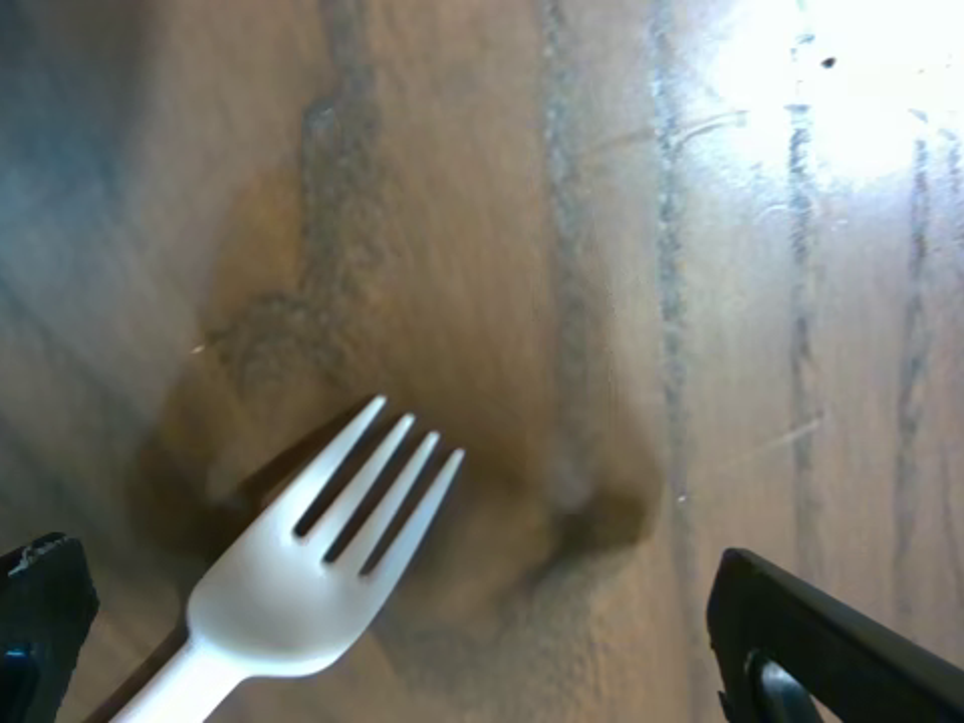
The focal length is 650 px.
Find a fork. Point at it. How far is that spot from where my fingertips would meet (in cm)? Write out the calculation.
Where the fingertips would meet: pixel (390, 598), depth ≈ 9.5 cm
Fork: pixel (284, 605), depth ≈ 10.4 cm
Forward = object depth − fingertip depth = 10.4 − 9.5 = 0.9 cm
Right of the fingertips ≈ -1.7 cm
Down from the fingertips ≈ 0.5 cm
Straight-line distance = √(forward² + right² + down²) = √(0.9² + (-1.7)² + 0.5²) = 2.0 cm
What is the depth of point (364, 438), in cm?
9.9
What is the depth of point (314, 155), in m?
0.082
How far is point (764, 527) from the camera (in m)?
0.107
